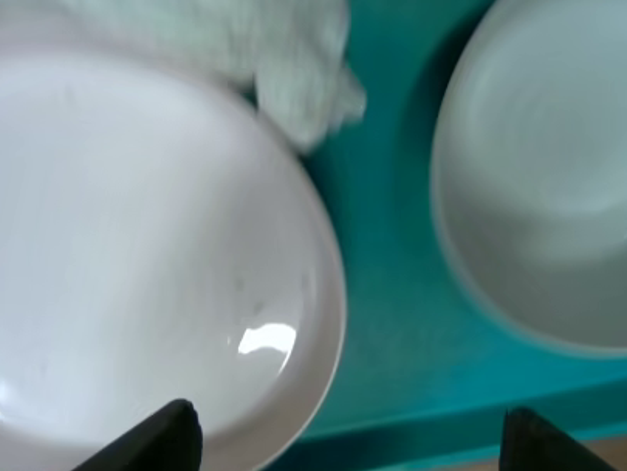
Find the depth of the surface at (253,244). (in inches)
7.2 in
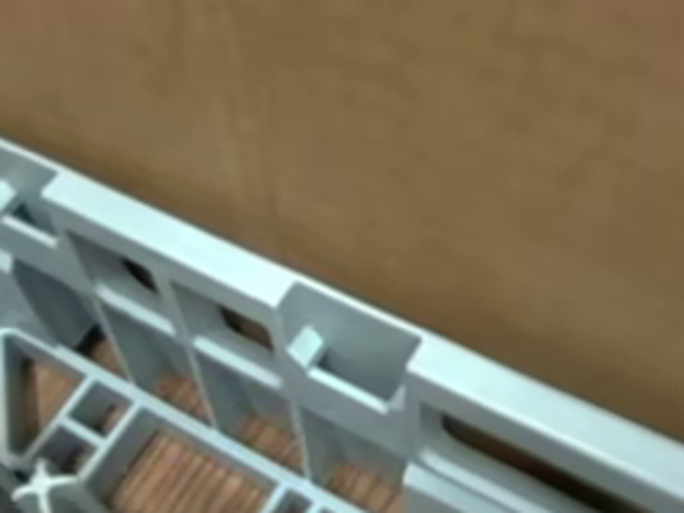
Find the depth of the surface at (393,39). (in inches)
5.3 in
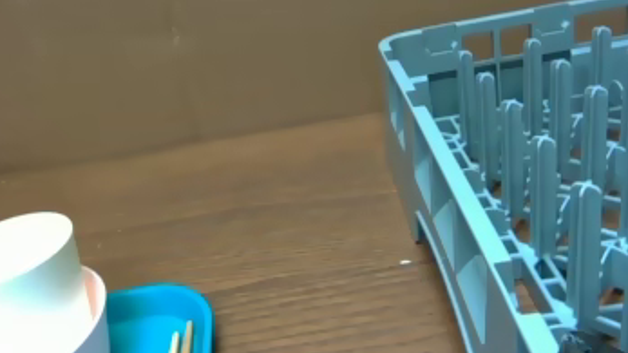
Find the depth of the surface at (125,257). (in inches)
18.5 in
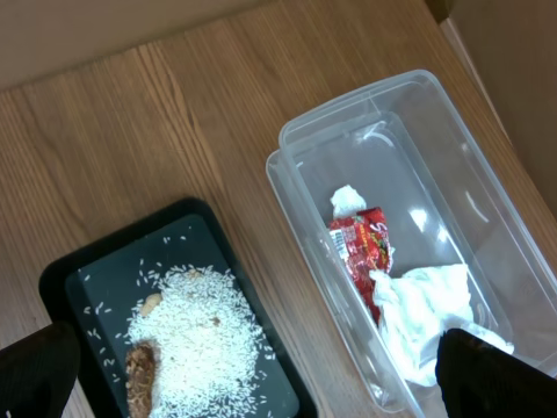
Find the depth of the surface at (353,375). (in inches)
16.7 in
